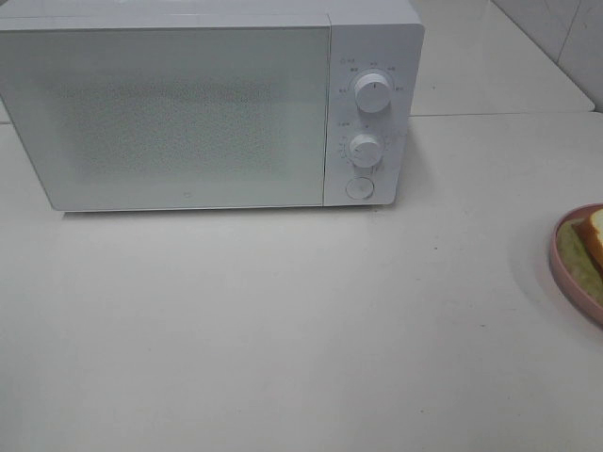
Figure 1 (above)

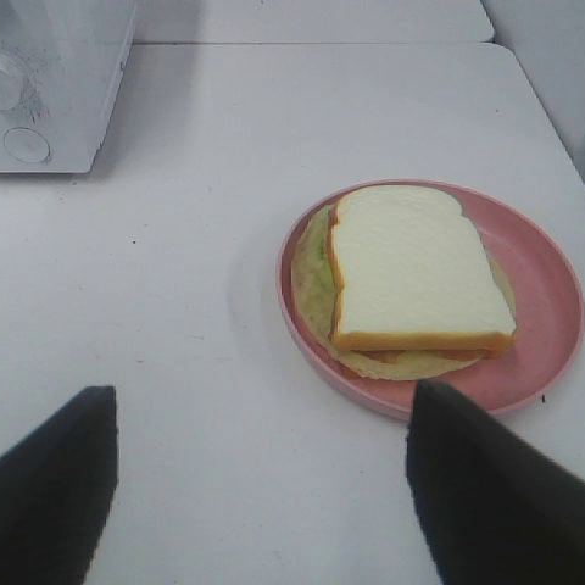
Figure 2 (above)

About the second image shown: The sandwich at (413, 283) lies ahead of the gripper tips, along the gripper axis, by 0.26 meters.
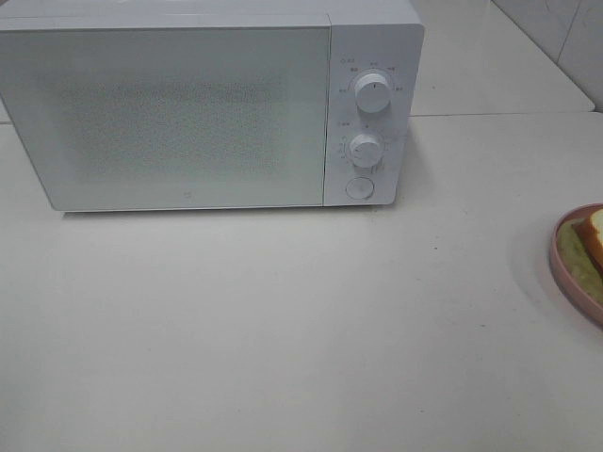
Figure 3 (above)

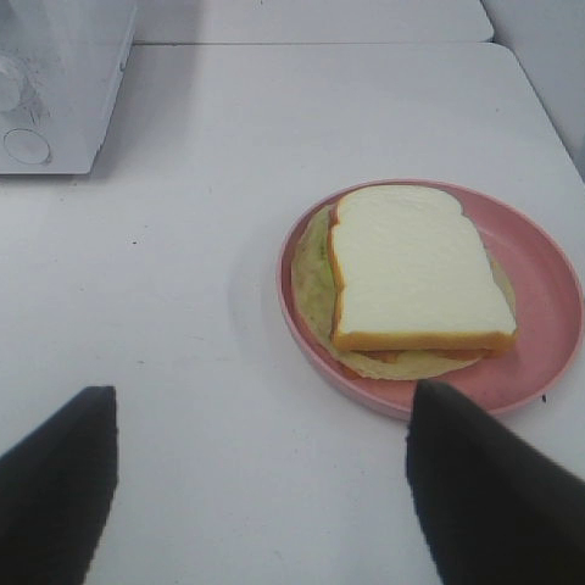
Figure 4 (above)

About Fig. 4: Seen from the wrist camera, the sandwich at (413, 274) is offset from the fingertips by 0.10 meters to the right.
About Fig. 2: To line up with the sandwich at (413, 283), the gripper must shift right.
